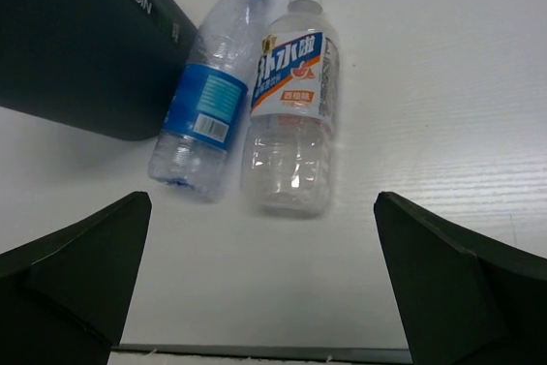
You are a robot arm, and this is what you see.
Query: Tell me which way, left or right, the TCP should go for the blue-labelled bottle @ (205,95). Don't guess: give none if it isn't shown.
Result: Left.
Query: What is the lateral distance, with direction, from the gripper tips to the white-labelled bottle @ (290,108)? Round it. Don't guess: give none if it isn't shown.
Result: Right by 2 cm.
